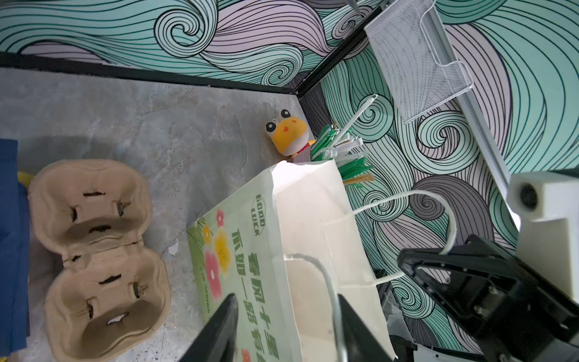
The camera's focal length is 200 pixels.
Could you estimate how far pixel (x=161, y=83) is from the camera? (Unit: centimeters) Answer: 42.6 centimeters
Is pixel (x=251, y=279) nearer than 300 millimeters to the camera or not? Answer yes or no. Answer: yes
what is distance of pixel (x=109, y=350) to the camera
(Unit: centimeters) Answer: 21.4 centimeters
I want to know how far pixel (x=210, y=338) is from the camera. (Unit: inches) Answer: 2.6 inches
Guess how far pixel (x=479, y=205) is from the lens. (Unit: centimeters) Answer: 56.6 centimeters
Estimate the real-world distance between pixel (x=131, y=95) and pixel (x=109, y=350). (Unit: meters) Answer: 0.377 meters
